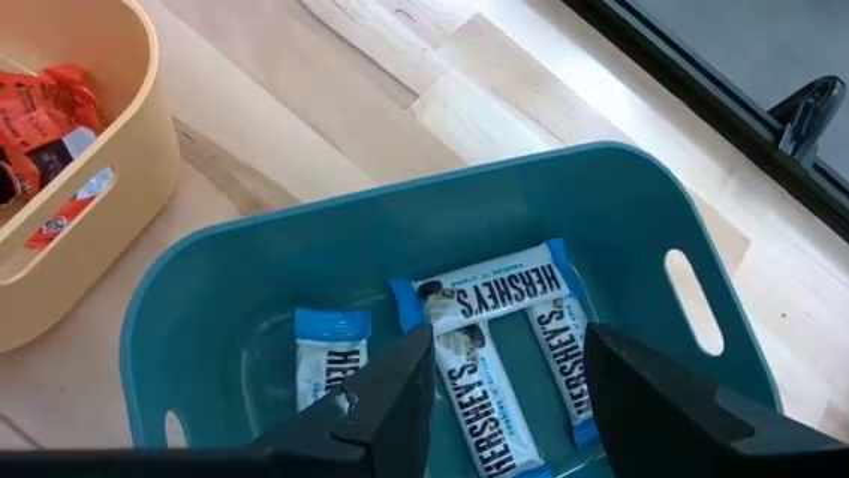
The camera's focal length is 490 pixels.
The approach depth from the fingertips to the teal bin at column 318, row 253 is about 78 mm.
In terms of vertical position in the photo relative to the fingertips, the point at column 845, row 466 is further down.
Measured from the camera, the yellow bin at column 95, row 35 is 185 mm away.
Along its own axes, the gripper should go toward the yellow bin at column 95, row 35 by 157 mm left and 74 mm up.
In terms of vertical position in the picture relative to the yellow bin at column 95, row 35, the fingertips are further down.
